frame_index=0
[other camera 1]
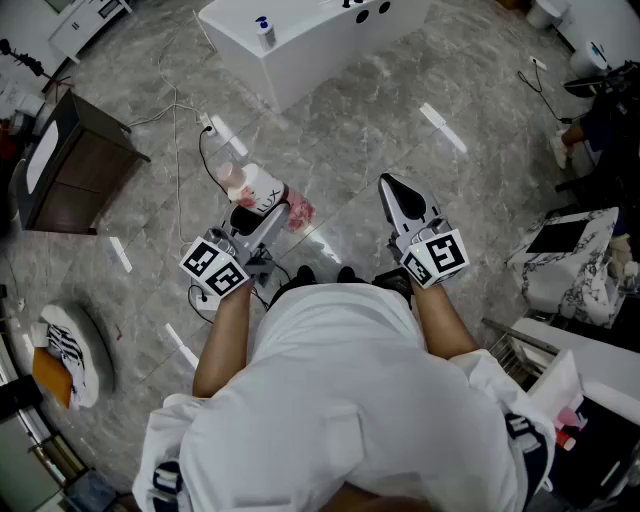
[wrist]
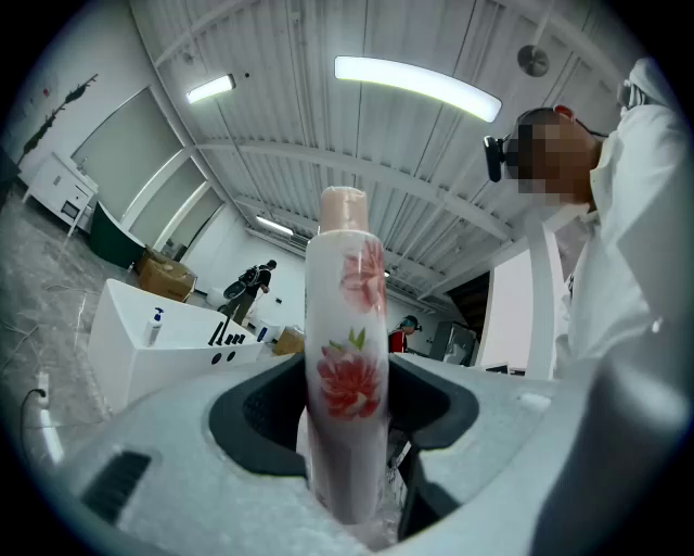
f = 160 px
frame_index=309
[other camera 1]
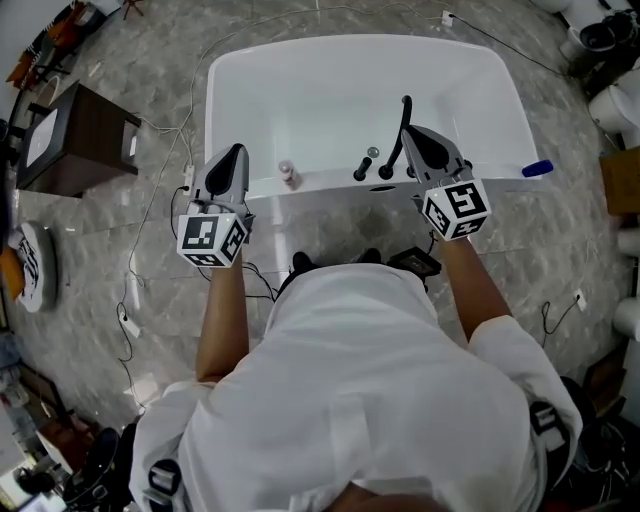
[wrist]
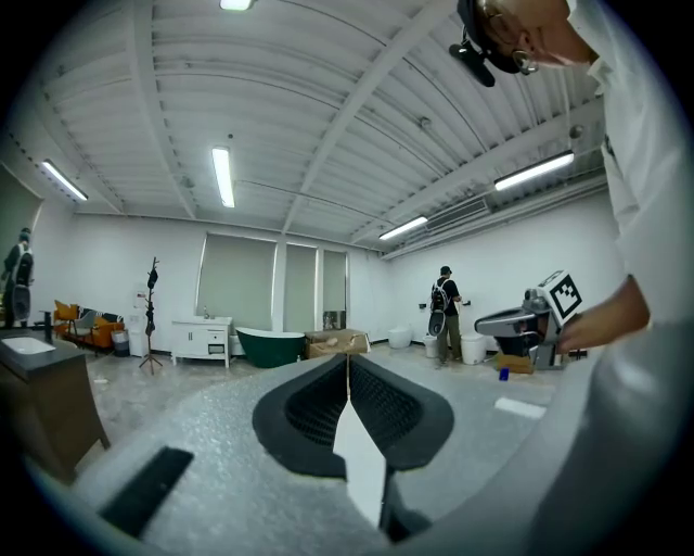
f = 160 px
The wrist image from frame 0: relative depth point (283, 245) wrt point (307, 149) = 9 feet
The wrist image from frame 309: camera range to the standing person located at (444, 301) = 8 feet
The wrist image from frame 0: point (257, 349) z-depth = 5 feet
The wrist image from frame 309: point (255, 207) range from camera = 9 feet
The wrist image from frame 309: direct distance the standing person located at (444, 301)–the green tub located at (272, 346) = 10 feet
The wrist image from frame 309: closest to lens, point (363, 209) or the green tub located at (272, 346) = the green tub located at (272, 346)
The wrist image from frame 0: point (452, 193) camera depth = 5 feet
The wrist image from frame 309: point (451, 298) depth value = 8 feet
